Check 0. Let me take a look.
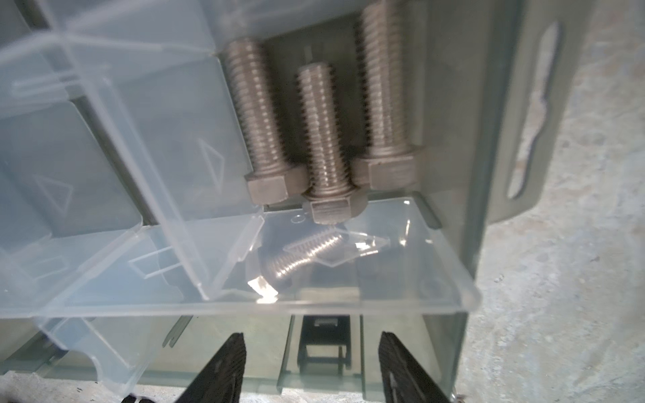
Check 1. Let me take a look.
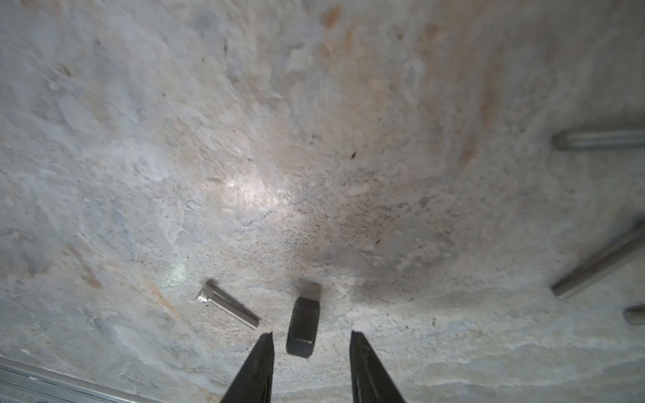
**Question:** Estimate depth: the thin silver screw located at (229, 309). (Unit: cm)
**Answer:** 11.6 centimetres

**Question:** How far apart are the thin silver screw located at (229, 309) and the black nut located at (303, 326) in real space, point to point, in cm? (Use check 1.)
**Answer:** 4.2 centimetres

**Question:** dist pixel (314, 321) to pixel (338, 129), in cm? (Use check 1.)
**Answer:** 7.6 centimetres

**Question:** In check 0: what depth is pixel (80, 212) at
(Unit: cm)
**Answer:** 12.6 centimetres

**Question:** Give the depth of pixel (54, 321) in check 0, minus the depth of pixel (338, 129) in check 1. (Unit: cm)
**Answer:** 3.0 centimetres

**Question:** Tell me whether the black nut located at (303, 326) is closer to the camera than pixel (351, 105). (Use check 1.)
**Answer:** No

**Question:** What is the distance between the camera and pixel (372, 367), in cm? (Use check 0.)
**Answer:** 10.6 centimetres

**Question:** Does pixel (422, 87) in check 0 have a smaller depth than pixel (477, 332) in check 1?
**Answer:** Yes

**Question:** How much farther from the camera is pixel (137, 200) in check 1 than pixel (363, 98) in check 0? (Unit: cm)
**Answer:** 2.4 centimetres

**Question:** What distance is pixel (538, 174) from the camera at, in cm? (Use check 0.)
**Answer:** 9.1 centimetres

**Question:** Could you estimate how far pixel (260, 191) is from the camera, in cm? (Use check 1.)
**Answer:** 8.7 centimetres

